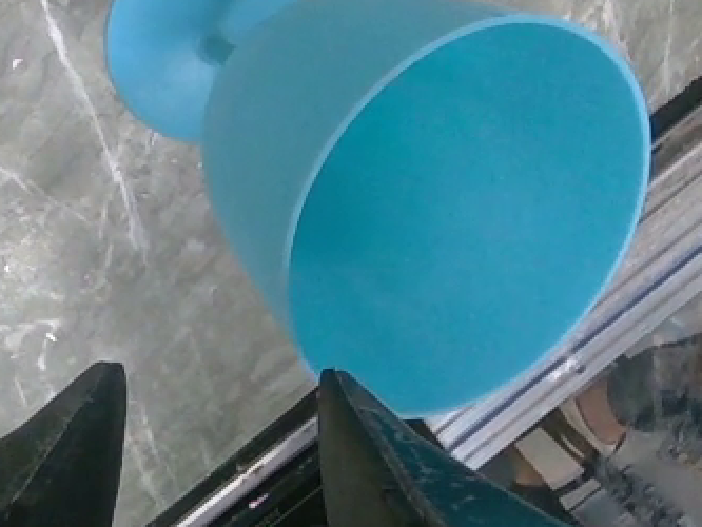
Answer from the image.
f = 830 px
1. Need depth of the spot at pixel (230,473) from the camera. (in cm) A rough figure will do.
40 centimetres
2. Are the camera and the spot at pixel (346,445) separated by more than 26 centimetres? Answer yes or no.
no
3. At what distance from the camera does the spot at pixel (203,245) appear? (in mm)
330 millimetres
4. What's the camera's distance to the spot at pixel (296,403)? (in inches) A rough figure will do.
16 inches
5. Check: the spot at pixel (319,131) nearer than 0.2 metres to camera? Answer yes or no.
yes
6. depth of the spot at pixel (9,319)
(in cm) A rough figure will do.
31 centimetres
